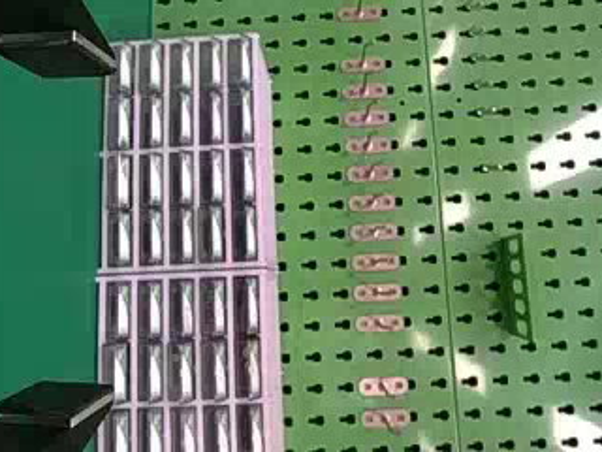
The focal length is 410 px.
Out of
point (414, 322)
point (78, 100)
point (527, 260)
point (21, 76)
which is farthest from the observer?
point (414, 322)

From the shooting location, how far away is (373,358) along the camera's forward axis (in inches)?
25.61

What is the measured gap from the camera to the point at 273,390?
22.24 inches

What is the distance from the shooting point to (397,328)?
653mm

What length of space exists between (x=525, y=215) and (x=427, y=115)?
237 millimetres

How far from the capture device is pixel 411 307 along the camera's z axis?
25.91 inches

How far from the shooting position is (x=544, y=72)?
2.289 feet

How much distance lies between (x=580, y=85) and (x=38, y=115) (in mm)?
821

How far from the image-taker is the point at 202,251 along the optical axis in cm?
53.8

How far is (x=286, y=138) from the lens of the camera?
71.3cm

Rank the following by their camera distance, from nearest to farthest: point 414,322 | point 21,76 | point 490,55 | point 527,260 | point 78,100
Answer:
point 21,76, point 78,100, point 527,260, point 414,322, point 490,55

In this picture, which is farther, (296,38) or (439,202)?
(296,38)

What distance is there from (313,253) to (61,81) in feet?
1.38

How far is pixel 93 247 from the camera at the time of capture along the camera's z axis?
1.750 ft

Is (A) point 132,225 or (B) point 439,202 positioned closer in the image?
(A) point 132,225

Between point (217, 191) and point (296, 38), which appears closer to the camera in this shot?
point (217, 191)

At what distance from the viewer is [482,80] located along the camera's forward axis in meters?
0.70

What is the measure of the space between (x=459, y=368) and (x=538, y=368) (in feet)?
0.41

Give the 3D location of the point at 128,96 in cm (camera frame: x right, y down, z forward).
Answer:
(-23.7, -17.8, 56.8)

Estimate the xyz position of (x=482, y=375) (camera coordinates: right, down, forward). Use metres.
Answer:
(0.292, 0.241, 0.637)

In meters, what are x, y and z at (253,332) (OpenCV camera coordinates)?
(-0.060, 0.135, 0.515)

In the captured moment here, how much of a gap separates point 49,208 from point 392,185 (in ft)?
1.62

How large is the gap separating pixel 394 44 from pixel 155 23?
1.445 ft
